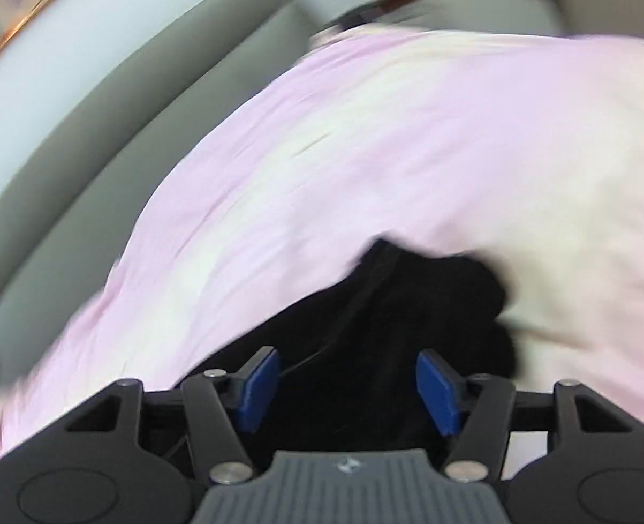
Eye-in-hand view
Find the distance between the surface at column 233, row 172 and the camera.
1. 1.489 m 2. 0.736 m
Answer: 2
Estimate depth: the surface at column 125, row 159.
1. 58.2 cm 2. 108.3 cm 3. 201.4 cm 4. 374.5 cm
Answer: 2
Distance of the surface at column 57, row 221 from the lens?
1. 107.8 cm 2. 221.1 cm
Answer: 1
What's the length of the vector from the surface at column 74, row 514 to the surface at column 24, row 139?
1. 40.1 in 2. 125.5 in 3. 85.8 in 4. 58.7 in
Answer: 4
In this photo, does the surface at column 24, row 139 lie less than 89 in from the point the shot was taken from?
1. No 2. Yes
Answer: 2
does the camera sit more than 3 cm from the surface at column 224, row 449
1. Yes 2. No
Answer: 1
